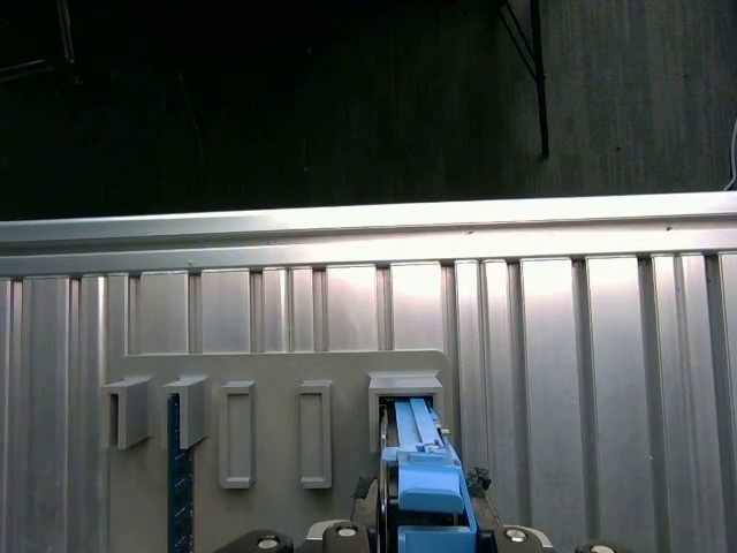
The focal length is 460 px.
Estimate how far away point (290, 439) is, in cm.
26.8
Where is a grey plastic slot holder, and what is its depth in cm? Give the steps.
Pixel: (316, 429)
Edge pixels: (315, 380), (315, 487)
Size in pixels = 487 − 380 = 107 px
Physical size ≈ 6.0 cm
Distance = focal length × physical size / size in pixels = 460 × 6.0 / 107 = 25.8 cm
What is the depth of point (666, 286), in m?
0.274
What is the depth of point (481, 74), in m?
1.106
